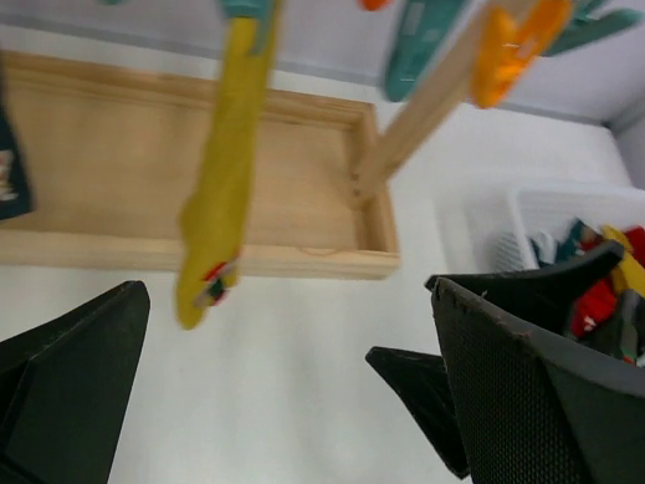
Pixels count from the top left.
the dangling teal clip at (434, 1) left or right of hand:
Right.
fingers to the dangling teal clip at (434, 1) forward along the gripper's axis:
89 millimeters.
